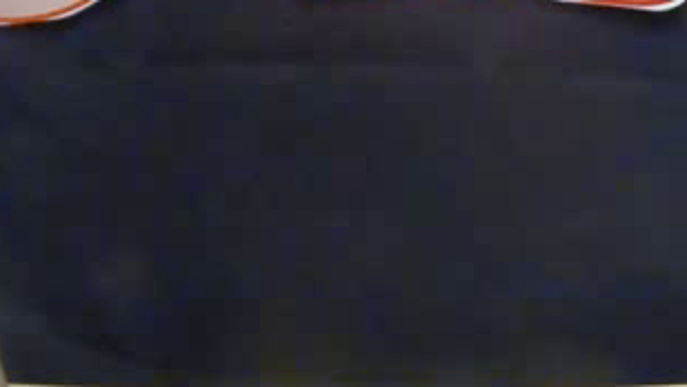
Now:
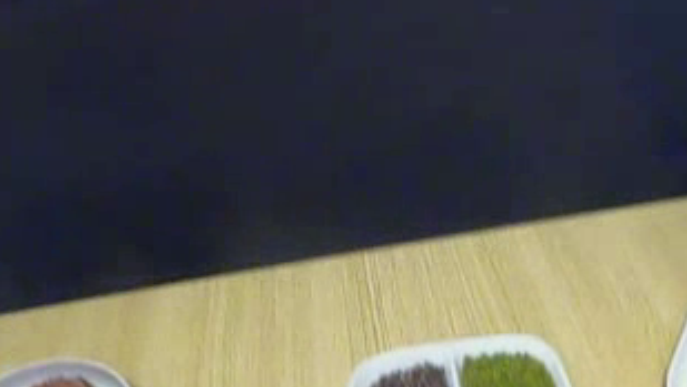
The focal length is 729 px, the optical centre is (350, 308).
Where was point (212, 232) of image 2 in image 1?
[415, 348]
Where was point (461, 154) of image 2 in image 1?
[674, 303]
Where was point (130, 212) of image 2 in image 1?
[336, 312]
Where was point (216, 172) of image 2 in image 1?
[445, 285]
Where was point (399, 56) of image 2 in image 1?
[651, 200]
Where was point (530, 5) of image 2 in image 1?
out of view
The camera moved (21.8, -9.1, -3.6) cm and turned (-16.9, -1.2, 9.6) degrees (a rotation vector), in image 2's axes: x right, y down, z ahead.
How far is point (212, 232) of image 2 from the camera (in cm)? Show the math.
Same point in image 1: (415, 348)
Lens distortion: too large to triangulate
Depth by eye ≈ 76.3 cm
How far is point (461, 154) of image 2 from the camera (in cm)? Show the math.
Same point in image 1: (674, 303)
Lens distortion: too large to triangulate
Depth by eye ≈ 69.0 cm
